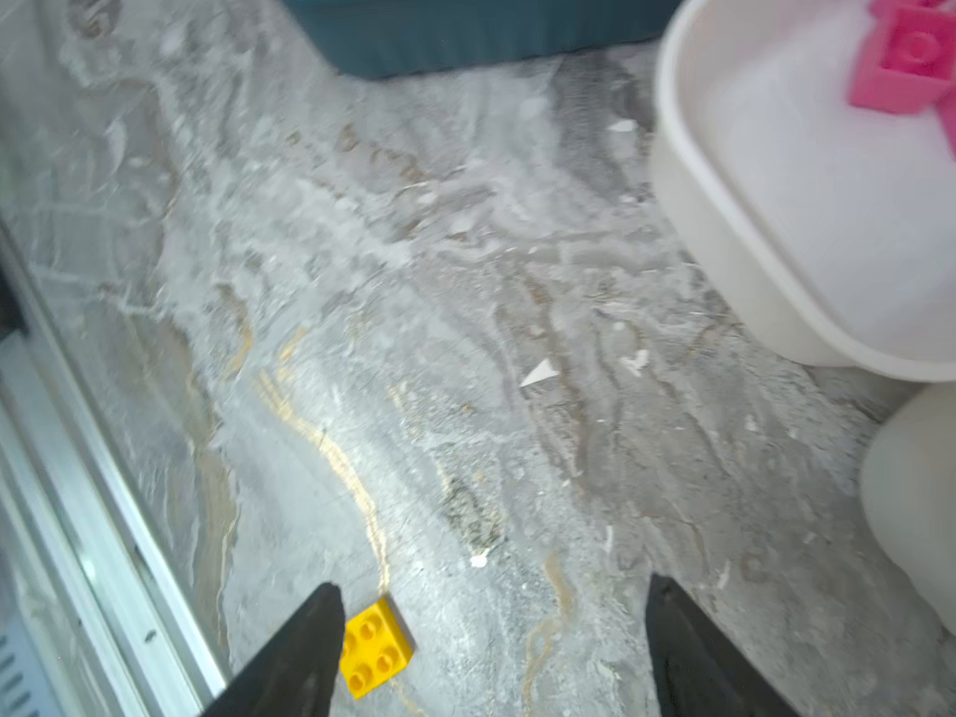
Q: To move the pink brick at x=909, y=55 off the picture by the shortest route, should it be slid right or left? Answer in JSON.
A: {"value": "right"}
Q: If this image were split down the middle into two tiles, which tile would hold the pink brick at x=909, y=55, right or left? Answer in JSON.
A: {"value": "right"}
